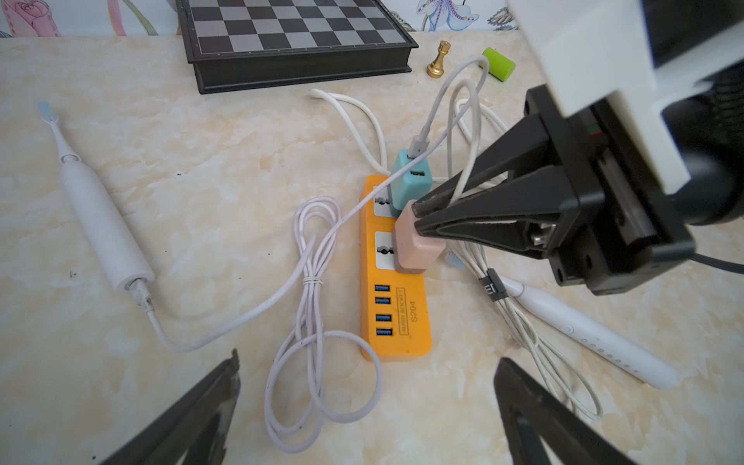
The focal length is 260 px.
(1) Verify: TCP axis passes within 2.7 centimetres of the teal adapter at column 410, row 185. Reply YES or NO.
Solution: NO.
(2) Verify: TCP axis passes within 3 centimetres of the orange power strip at column 396, row 322. Reply YES or NO.
Solution: NO.
(3) Verify: TCP axis passes within 2 centimetres of the pink adapter at column 414, row 250. Reply YES or NO.
Solution: NO.
(4) The white electric toothbrush at column 103, row 217, left of the hand or right of it?
Solution: Left.
(5) With 3.5 centimetres more along my pointing direction, would I still be short of the orange power strip at column 396, row 322? Reply YES or NO.
Solution: YES.
(6) In gripper-forward terms, how far away is the pink adapter at column 414, row 250 from the tips? A rough figure will do. Write numbers in words.
Solution: Nine centimetres.
